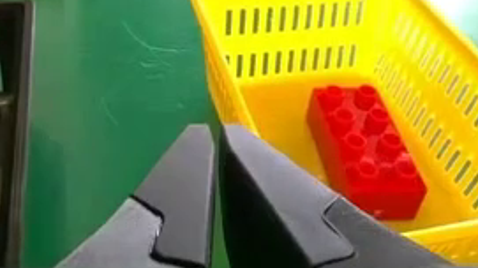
Q: would the red block @ 365,159 be more than 2 centimetres across
Answer yes or no.
A: yes
Q: Depth comparison between the red block @ 365,159 and the yellow basket: which is farther?
A: the yellow basket
Q: Length of the straight line joining the red block @ 365,159 and the yellow basket @ 307,34 (centimetres)? Don't use digits.
A: eight centimetres
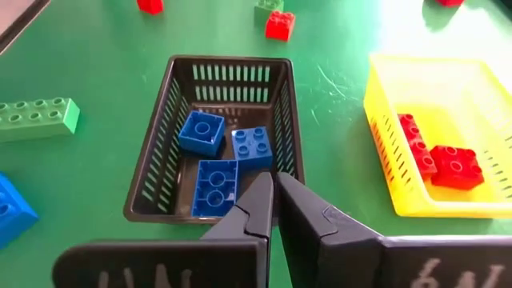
Q: Depth comparison between the blue brick @ 18,216 and the black basket @ 238,88: which is farther?
A: the black basket
Q: Length of the straight line joining the blue brick @ 18,216 and the green block @ 42,118 (centimetres)? Don't use digits.
A: nine centimetres
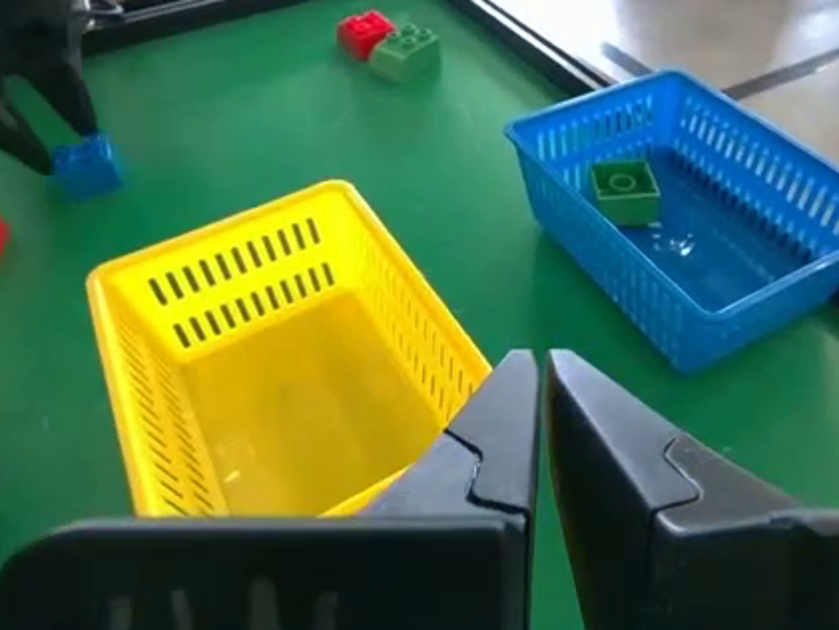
Q: Depth comparison between the green block @ 626,192 and the yellow basket: which is farther?
A: the green block
Q: Length of the straight line joining the green block @ 626,192 and the yellow basket @ 293,365 (centimetres)? Don't use digits.
A: eighteen centimetres
